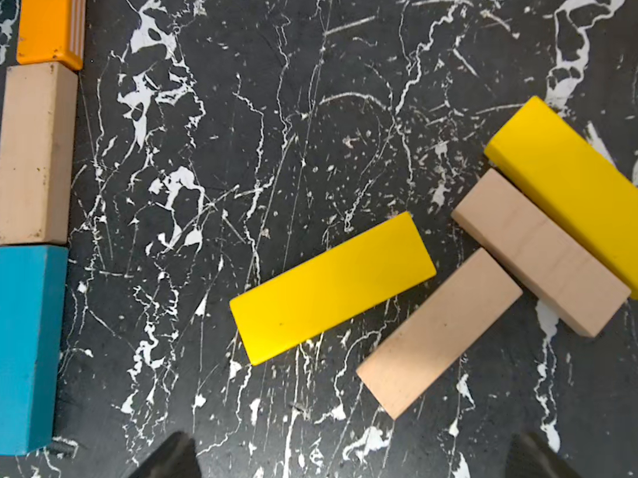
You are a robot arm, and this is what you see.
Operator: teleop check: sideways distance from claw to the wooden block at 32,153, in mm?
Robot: Looks like 164 mm left.
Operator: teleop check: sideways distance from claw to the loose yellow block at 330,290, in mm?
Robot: Looks like 12 mm left.
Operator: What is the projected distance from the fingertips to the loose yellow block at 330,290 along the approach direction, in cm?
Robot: About 8.2 cm.
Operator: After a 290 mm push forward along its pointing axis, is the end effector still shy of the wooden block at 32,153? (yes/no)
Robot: No
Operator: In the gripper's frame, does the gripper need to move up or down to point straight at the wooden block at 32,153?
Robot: Move up.
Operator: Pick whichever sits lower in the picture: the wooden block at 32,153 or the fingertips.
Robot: In the picture, the fingertips appear lower than the wooden block at 32,153.
